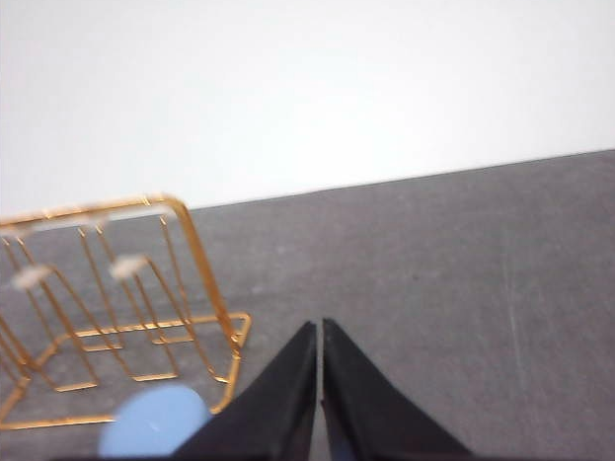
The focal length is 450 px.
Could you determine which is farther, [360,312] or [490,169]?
[490,169]

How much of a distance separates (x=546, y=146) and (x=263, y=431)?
74.7 centimetres

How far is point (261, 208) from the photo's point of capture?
74.6 cm

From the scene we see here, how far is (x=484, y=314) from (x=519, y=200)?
0.800 feet

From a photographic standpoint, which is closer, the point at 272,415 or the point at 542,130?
the point at 272,415

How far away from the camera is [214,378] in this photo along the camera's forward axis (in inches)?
16.43

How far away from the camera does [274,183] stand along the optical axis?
2.549ft

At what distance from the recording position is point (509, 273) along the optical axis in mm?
466

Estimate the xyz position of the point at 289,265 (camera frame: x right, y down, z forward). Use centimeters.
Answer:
(-2.3, 4.4, 57.0)

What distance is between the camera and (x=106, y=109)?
75.0 cm

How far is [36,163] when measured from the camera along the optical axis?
0.815 metres

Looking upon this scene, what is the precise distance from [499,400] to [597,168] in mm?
458

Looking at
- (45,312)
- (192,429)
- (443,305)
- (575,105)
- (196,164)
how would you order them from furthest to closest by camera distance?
(196,164) → (575,105) → (45,312) → (443,305) → (192,429)

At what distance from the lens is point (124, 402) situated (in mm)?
418

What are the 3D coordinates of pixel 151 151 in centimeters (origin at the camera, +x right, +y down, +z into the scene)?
(-26.8, -13.6, 77.8)

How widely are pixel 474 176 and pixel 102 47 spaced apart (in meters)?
0.612

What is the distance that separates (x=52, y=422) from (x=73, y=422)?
0.022 metres

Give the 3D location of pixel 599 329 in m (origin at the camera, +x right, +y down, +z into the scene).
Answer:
(0.249, 0.084, 0.377)

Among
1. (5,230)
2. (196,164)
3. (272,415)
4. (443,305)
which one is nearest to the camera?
(272,415)

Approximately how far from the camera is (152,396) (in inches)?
10.43

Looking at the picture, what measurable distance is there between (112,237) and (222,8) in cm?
40.7

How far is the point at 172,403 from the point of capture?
0.842 ft

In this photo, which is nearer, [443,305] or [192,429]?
[192,429]
